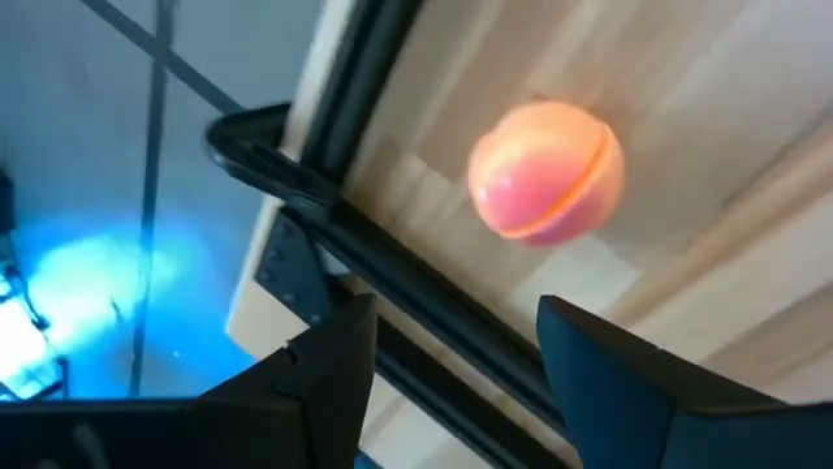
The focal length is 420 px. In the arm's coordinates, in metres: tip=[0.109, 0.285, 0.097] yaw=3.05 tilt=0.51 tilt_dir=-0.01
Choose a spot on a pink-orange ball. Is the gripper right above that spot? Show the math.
Pink-orange ball: pixel (547, 172)
Going straight down, the gripper lands at: (533, 227)
Offset right in the image ~ 0.002 m
Offset up in the image ~ 0.021 m
Image right, in the arm's axes = (cos(yaw), sin(yaw)) = (cos(3.05), sin(3.05)) = (-0.996, 0.091)
Image up, in the arm's axes = (-sin(yaw), cos(yaw)) = (-0.091, -0.996)
Move = offset right * image right + offset up * image up = 0.002 * (-0.996, 0.091) + 0.021 * (-0.091, -0.996) = (-0.004, -0.021) m
Target = tip + move = (0.109, 0.285) + (-0.004, -0.021) = (0.105, 0.264) m
Length of the move = sqrt((-0.004)**2 + (-0.021)**2) = 0.021 m
Lined up (within 0.02 m)? 0.021 >= 0.02, so no
